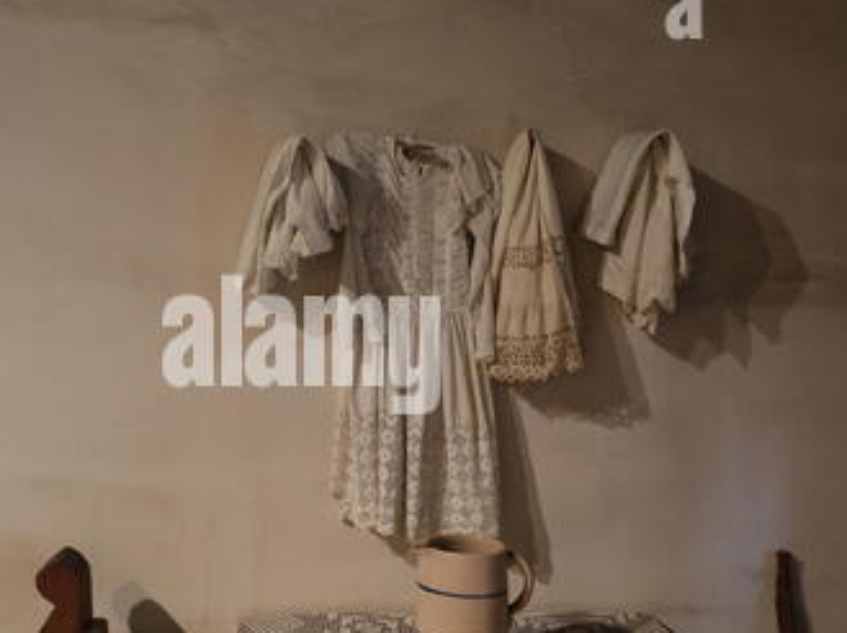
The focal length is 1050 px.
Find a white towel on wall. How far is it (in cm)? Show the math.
Position in the image: (642, 225)
Endpoints: (642, 328), (644, 132)
Apparent size = √((644 - 642)² + (328 - 132)²) = 196 px
True size ≈ 34.2 cm
Depth = focal length × true size / apparent size = 1050 × 34.2 / 196 = 183.2 cm
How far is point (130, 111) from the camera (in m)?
1.868
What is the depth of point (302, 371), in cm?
190.7
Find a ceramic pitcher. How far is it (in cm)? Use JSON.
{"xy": [464, 613], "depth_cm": 157.2}
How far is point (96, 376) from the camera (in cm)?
189.3
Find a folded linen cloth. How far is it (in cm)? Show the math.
Position in the image: (529, 276)
Endpoints: (529, 129), (531, 379)
Apparent size = √((531 - 529)² + (379 - 129)²) = 250 px
True size ≈ 43.4 cm
Depth = focal length × true size / apparent size = 1050 × 43.4 / 250 = 182.3 cm
